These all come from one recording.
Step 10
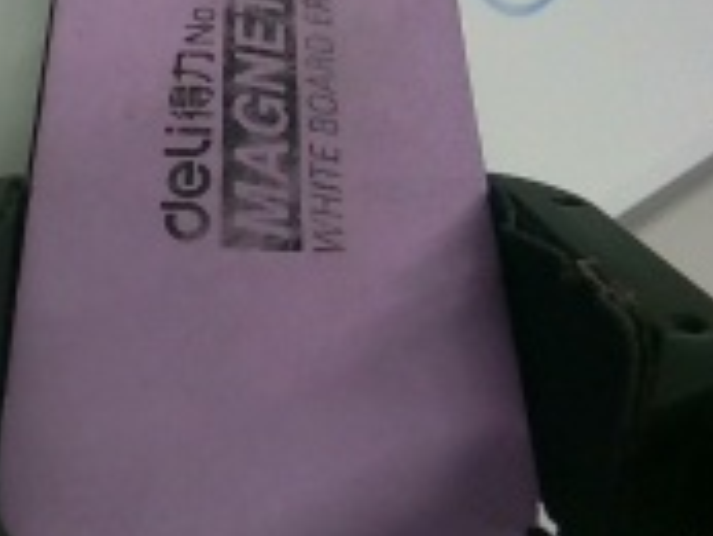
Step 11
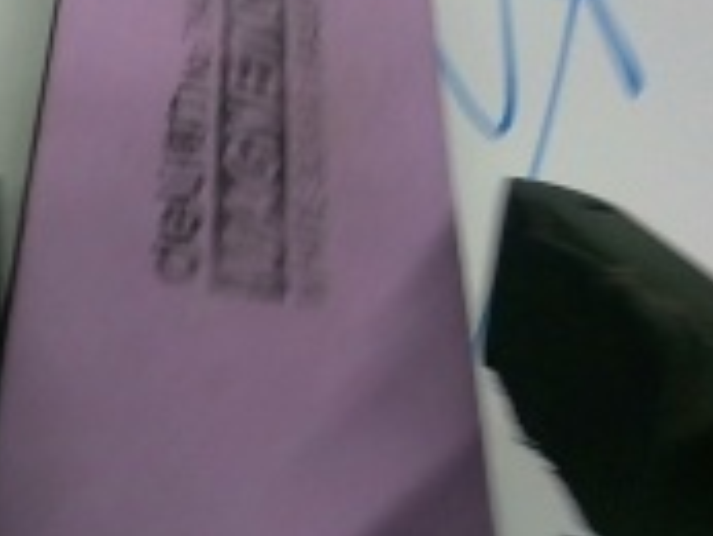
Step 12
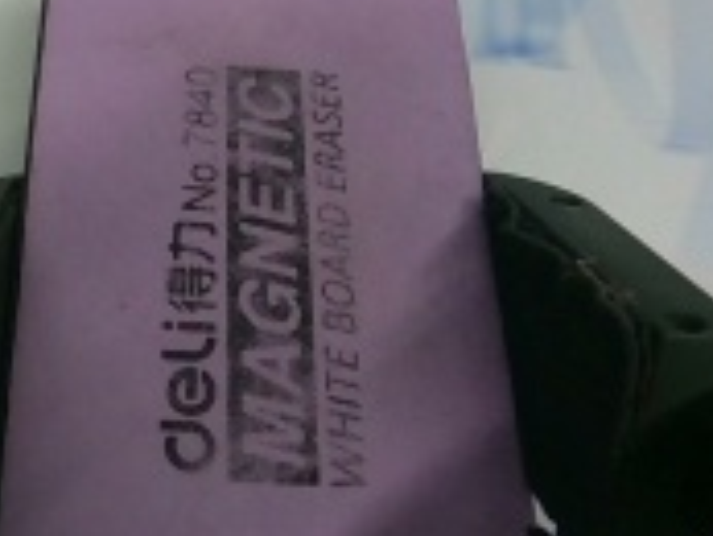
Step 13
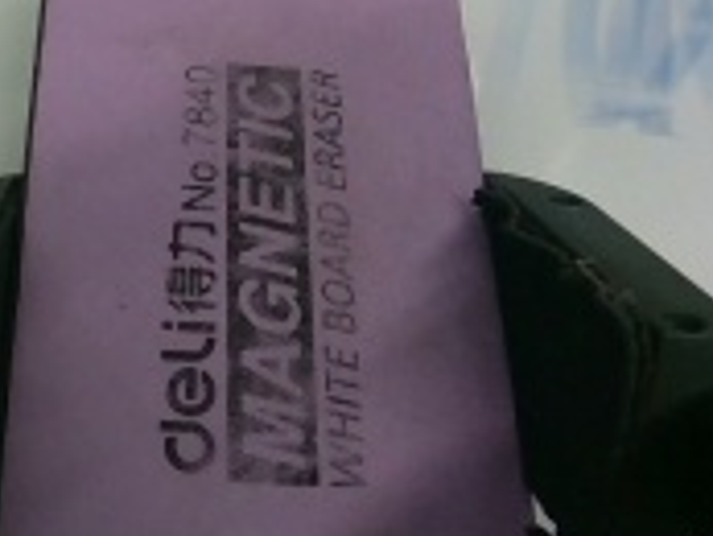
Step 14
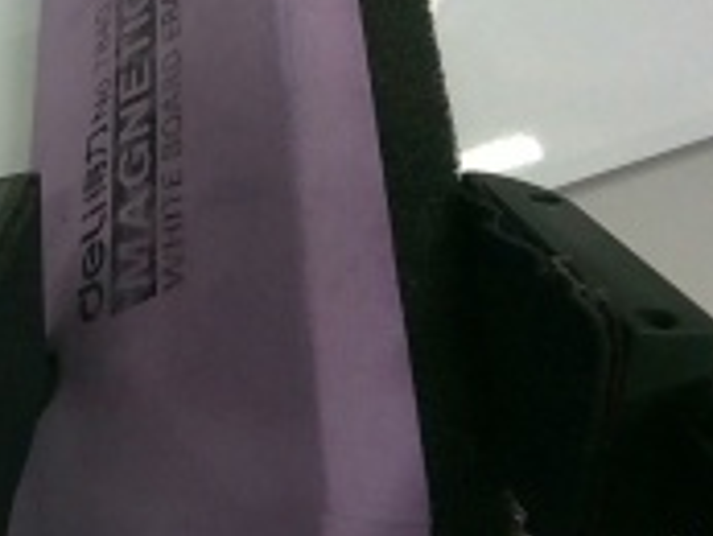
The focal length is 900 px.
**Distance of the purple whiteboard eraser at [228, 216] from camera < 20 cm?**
yes

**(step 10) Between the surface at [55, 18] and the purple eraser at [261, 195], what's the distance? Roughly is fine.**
The distance separating the surface at [55, 18] and the purple eraser at [261, 195] is roughly 3 cm.

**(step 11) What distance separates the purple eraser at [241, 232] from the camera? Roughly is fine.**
From the lens, the purple eraser at [241, 232] is about 9 cm away.

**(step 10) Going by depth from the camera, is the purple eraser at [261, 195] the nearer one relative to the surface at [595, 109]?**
yes

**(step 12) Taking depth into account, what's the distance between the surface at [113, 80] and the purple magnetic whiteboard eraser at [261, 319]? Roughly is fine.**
The distance of the surface at [113, 80] from the purple magnetic whiteboard eraser at [261, 319] is about 3 cm.

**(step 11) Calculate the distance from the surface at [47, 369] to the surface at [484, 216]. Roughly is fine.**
The vector from the surface at [47, 369] to the surface at [484, 216] has a length of 8 cm.

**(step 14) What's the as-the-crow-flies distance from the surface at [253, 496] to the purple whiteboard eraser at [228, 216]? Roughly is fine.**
Between the surface at [253, 496] and the purple whiteboard eraser at [228, 216], the distance is 3 cm.

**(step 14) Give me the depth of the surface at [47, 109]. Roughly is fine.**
The surface at [47, 109] sits 13 cm from the camera.

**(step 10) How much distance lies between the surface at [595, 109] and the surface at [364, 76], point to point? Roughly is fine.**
The straight-line distance between the surface at [595, 109] and the surface at [364, 76] is 11 cm.

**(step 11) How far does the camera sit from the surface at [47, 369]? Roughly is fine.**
The estimated depth of the surface at [47, 369] from the camera is 8 cm.

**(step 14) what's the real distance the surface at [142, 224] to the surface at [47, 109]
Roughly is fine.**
The surface at [142, 224] and the surface at [47, 109] sit about 4 cm from each other.

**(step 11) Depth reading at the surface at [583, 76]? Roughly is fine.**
Seen from the camera, the surface at [583, 76] lies at a depth of 17 cm.

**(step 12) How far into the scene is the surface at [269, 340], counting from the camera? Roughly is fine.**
Relative to the camera, the surface at [269, 340] sits at a depth of 8 cm.

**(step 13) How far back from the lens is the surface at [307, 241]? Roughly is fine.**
The surface at [307, 241] is at a depth of 9 cm.

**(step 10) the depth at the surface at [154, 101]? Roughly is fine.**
Relative to the camera, the surface at [154, 101] sits at a depth of 9 cm.

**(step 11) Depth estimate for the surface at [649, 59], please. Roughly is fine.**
The estimated depth of the surface at [649, 59] from the camera is 18 cm.

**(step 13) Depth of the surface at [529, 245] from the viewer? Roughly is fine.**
The camera sees the surface at [529, 245] at a depth of 9 cm.

